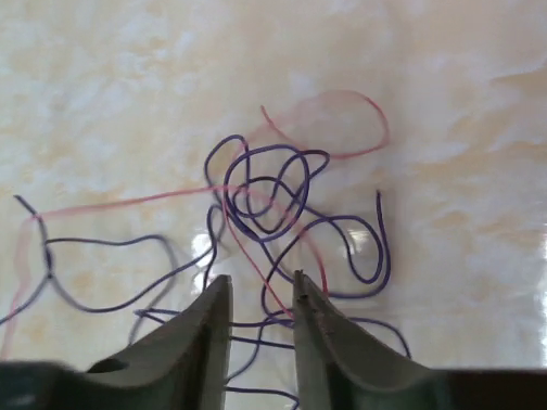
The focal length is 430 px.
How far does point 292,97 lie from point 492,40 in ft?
0.281

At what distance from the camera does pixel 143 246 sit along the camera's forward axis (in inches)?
9.02

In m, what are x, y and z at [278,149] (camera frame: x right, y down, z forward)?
(0.002, -0.026, 0.203)

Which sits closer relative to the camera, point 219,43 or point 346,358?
point 346,358

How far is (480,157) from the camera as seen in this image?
0.560 feet

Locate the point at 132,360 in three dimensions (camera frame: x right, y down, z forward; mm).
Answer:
(-25, 28, 75)

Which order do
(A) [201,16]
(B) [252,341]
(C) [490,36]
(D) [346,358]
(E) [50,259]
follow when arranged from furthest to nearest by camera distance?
1. (E) [50,259]
2. (A) [201,16]
3. (B) [252,341]
4. (C) [490,36]
5. (D) [346,358]

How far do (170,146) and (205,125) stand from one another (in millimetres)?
23

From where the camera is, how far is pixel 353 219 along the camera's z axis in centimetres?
18.8

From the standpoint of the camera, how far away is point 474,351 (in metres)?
0.167

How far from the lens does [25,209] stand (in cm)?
26.4

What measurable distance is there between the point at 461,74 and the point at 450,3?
3.0 cm

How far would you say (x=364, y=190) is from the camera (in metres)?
0.187

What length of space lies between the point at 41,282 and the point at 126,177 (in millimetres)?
89

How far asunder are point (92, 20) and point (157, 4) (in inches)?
1.81

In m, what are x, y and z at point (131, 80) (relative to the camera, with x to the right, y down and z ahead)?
(-0.078, -0.069, 0.238)

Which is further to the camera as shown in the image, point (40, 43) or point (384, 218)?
point (40, 43)

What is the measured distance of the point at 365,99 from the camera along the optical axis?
7.45 inches

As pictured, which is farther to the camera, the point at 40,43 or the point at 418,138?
the point at 40,43

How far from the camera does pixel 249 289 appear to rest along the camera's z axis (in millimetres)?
205

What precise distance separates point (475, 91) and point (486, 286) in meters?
0.079

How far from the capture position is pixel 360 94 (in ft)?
0.624

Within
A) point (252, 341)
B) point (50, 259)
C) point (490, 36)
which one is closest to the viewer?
point (490, 36)
